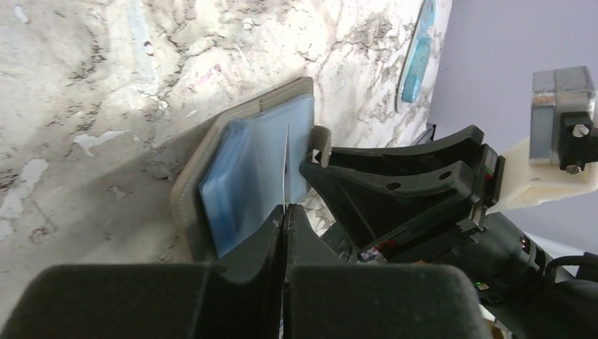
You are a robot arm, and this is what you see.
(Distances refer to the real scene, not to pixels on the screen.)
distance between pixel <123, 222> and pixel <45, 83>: 6.5 centimetres
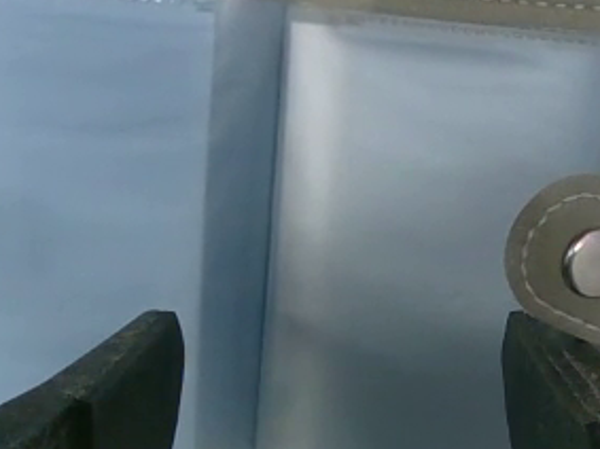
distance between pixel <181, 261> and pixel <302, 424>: 3.8 centimetres
